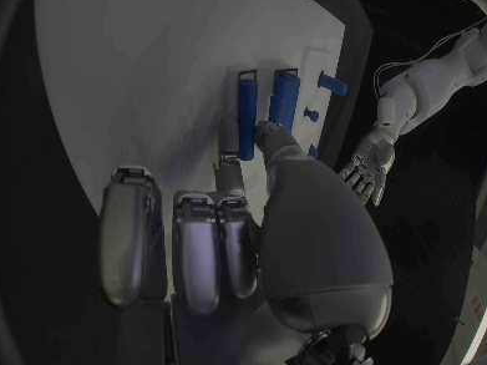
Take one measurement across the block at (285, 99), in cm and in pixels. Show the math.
Physical span ≈ 2.4 cm
Edges: (270, 97), (296, 101)
Apparent span = sqrt((296 - 270)^2 + (101 - 97)^2) = 26 px
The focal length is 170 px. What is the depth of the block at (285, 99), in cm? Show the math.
Distance from the camera = focal length * physical span / apparent span = 170 * 2.4 / 26 = 15.7 cm
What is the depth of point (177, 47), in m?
0.086
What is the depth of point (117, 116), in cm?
7.4
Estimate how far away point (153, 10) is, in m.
0.065
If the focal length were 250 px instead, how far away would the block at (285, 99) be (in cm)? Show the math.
Distance from the camera = focal length * physical span / apparent span = 250 * 2.4 / 26 = 23.1 cm
